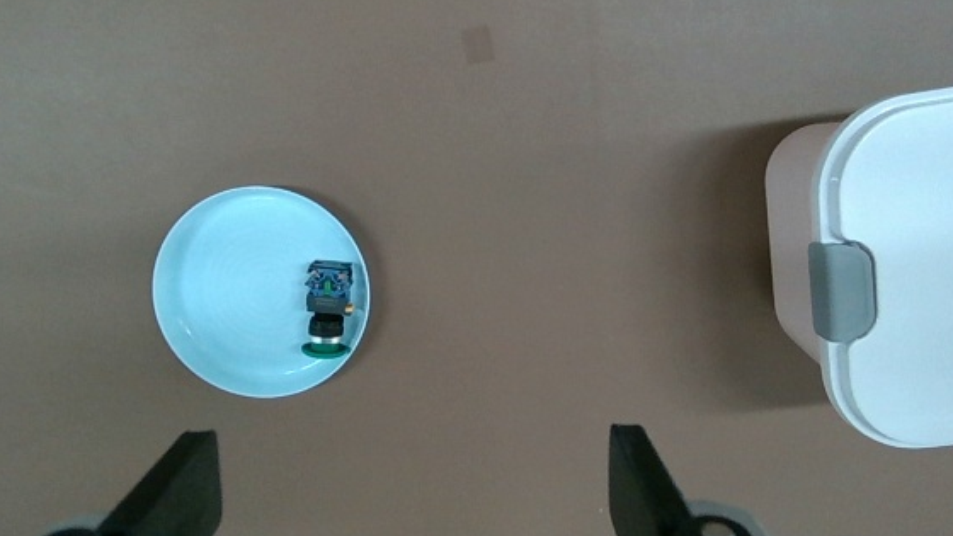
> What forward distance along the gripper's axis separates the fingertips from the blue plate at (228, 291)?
about 0.401m
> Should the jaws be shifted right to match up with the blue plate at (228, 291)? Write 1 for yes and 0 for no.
0
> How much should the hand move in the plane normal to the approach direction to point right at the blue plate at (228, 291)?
left: 0.190m and down: 0.062m
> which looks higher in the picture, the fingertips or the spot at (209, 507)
the fingertips
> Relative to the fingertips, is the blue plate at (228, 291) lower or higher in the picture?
higher
